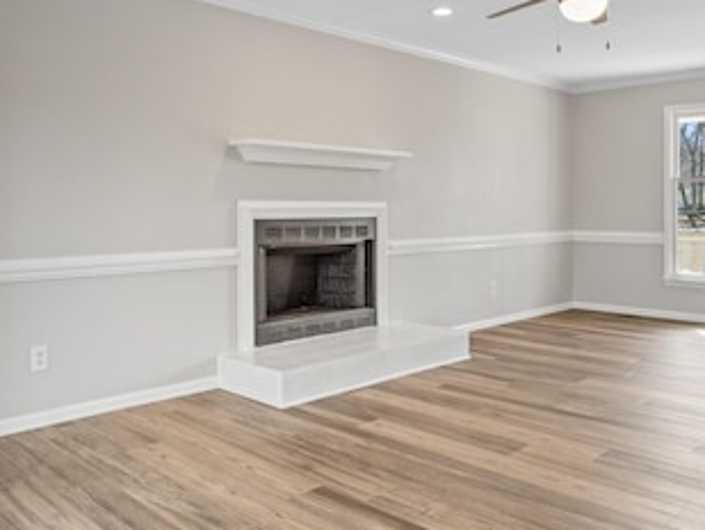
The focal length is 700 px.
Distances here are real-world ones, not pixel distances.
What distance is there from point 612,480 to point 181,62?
126 inches

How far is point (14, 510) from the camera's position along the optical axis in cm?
278

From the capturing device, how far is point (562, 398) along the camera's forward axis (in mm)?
4242

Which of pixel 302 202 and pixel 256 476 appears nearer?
pixel 256 476

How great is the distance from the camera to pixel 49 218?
3.69m

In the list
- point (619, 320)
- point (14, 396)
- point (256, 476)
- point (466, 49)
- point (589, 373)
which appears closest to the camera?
point (256, 476)

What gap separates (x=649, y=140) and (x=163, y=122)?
510 cm

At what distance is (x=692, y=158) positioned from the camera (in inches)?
270

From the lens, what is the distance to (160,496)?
2890mm

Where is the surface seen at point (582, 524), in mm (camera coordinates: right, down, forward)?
(836, 925, 2639)

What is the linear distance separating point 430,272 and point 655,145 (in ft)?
9.53

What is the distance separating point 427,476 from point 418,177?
126 inches

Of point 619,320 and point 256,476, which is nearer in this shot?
point 256,476

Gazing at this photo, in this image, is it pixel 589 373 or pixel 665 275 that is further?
pixel 665 275

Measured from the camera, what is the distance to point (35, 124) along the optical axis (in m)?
3.60

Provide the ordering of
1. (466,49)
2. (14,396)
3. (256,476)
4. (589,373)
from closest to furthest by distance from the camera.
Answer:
(256,476) < (14,396) < (589,373) < (466,49)

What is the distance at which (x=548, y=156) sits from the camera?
7313 mm

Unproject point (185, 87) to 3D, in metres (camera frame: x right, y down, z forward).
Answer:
(-1.01, -1.08, 4.20)

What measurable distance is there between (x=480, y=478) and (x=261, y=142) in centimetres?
240

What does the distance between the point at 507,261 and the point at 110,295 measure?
406 centimetres

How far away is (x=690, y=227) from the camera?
692 centimetres

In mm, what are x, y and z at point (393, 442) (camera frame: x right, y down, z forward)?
(203, 844, 3520)

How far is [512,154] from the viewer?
680 centimetres
